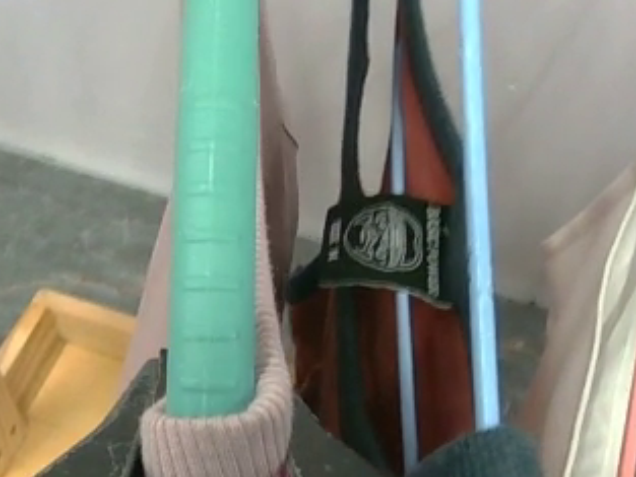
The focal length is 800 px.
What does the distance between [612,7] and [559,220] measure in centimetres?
18.1

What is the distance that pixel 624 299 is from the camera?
1.046ft

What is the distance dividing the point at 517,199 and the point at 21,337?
39.1 cm

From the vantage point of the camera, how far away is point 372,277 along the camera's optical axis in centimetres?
24.0

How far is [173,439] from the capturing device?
9.1 cm

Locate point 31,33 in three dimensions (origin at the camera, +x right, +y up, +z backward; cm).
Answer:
(-24.5, 17.6, -66.2)

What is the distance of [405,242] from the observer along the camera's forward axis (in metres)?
0.25

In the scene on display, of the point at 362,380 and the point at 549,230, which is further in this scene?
the point at 549,230

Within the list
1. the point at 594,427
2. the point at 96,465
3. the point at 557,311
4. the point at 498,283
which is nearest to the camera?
the point at 96,465

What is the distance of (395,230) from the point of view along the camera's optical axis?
0.824 ft

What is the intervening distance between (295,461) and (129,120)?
64.6 cm

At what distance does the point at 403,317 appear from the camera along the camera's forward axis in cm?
23.8

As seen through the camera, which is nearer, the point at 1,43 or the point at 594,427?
the point at 594,427

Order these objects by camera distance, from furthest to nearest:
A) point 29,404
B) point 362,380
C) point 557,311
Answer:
1. point 29,404
2. point 557,311
3. point 362,380

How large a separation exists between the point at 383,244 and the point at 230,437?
16.1cm

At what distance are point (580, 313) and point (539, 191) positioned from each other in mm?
291

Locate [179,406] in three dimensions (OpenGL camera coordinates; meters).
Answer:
(-0.017, -0.020, -0.094)

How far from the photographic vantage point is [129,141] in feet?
2.37

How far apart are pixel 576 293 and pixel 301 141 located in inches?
13.71

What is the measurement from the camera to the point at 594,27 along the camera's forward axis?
513 millimetres

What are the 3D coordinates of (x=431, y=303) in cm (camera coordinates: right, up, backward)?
(3.3, -1.9, -23.9)

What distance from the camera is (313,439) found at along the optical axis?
0.10 m

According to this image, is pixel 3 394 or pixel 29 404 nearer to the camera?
pixel 3 394
